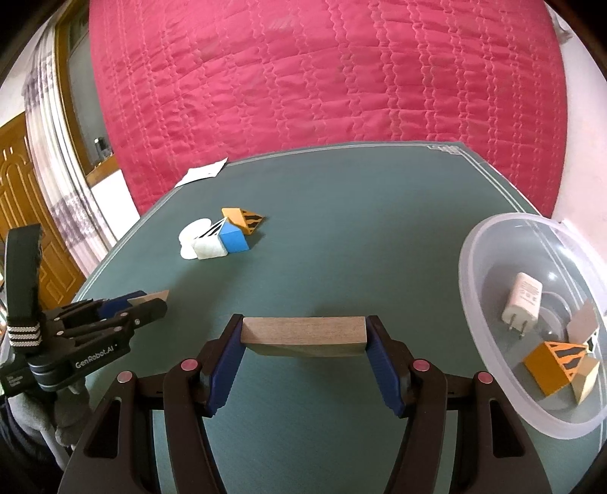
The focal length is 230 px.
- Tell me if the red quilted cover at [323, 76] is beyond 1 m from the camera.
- no
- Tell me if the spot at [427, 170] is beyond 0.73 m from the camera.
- no
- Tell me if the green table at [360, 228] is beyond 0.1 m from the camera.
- yes
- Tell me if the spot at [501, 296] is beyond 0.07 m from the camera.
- yes
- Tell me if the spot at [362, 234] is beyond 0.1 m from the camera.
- yes
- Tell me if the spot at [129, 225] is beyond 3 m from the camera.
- no
